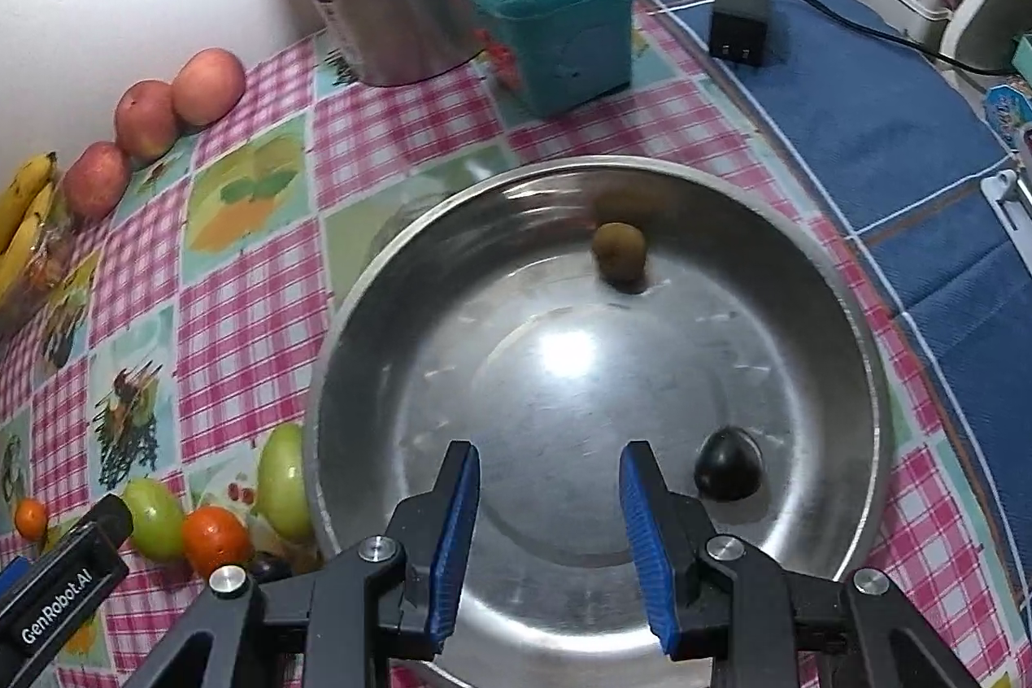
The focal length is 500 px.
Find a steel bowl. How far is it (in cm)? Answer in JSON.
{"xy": [481, 328], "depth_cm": 23.1}
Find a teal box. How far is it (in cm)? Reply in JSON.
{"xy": [554, 31], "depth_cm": 21.9}
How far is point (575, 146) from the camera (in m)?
0.267
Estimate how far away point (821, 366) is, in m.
0.184
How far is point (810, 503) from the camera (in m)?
0.169
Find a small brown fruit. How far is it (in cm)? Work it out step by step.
Pixel: (617, 244)
Opposite edges: (619, 222), (619, 284)
Span in the image = 284 - 222 = 62 px
Physical span ≈ 2.8 cm
Depth = focal length × physical span / span in the image = 500 × 2.8 / 62 = 22.6 cm
